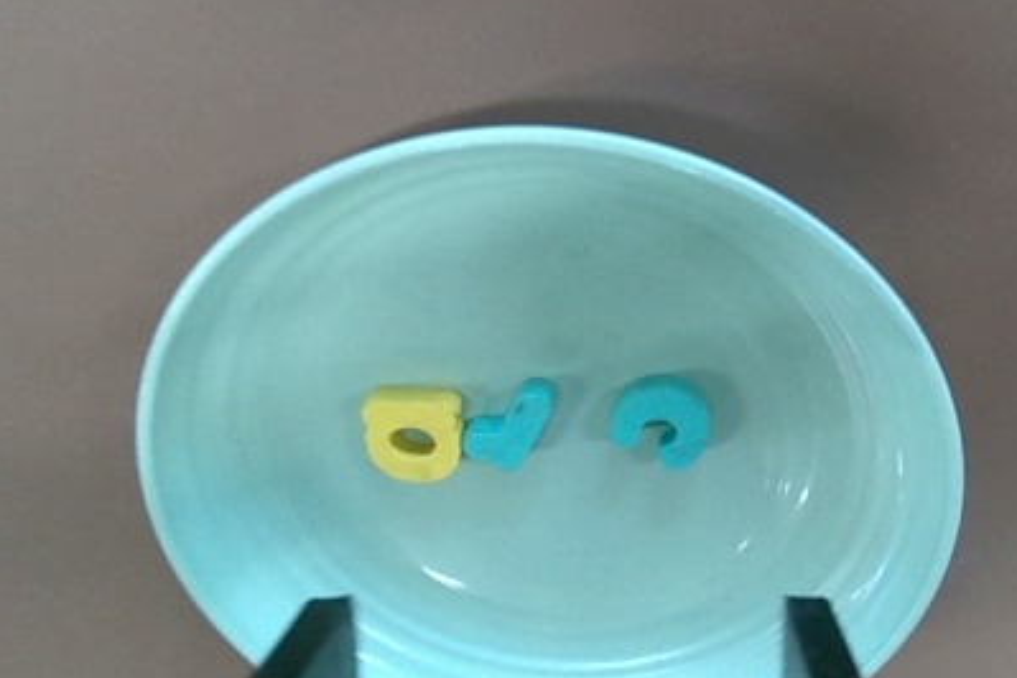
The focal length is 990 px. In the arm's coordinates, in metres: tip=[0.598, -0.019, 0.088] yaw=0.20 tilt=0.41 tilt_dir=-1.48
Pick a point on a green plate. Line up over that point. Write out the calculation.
Green plate: at (574, 256)
Where the gripper would land: (603, 353)
Gap right in the picture: about -0.006 m
Gap up in the picture: about 0.028 m
Picture right, in the arm's axes = (cos(yaw), sin(yaw)) = (cos(0.20), sin(0.20)) = (0.980, 0.199)
Picture up, in the arm's axes = (-sin(yaw), cos(yaw)) = (-0.199, 0.980)
Move = gap right * picture right + gap up * picture up = -0.006 * (0.980, 0.199) + 0.028 * (-0.199, 0.980) = (-0.011, 0.026) m
Goal = tip + move = (0.598, -0.019) + (-0.011, 0.026) = (0.587, 0.007) m
Distance to move = sqrt((-0.011)^2 + 0.026^2) = 0.028 m
Lined up before moving (within 0.02 m)? 0.028 >= 0.02, so no
